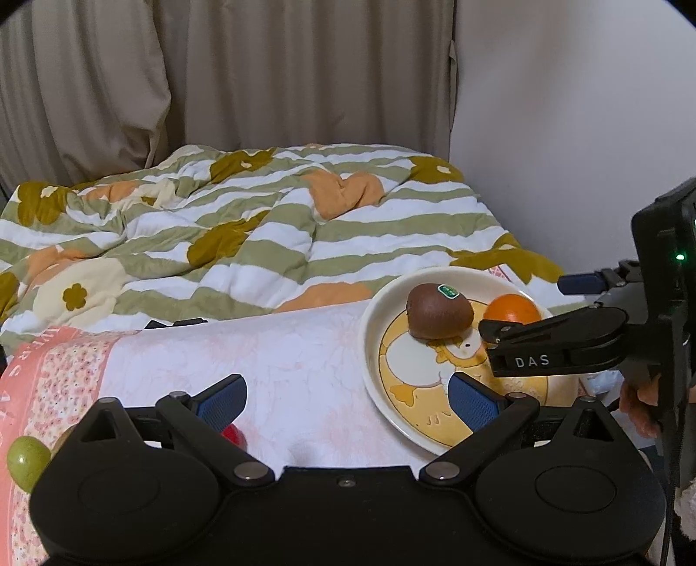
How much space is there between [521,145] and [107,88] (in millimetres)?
1431

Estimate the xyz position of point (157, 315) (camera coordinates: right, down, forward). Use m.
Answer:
(-0.360, 0.022, 0.541)

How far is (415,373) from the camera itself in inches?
10.57

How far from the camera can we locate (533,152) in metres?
0.75

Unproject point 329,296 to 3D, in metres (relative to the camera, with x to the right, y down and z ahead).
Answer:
(-0.032, -0.011, 0.544)

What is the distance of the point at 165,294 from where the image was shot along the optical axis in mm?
587

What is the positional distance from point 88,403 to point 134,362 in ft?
0.22

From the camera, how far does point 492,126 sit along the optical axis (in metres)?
0.90

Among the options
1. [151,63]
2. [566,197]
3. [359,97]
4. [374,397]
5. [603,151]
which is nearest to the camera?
[374,397]

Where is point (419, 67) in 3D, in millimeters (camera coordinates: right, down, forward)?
(290, -955, 1041)

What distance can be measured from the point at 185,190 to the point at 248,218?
1.019 feet

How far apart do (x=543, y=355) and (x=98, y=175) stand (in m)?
1.50

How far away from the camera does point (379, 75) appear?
1.08 m

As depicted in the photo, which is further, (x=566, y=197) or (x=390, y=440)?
(x=566, y=197)

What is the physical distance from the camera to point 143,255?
2.101 ft

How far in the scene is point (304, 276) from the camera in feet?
2.08

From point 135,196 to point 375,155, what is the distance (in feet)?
2.64

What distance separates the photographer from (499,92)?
801mm

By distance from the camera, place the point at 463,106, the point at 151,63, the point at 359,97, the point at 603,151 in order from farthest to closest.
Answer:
1. the point at 359,97
2. the point at 463,106
3. the point at 151,63
4. the point at 603,151

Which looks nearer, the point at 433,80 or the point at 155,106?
the point at 155,106

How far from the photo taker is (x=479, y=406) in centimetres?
11.2

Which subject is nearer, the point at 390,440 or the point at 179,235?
the point at 390,440

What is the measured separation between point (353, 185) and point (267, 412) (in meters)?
0.72
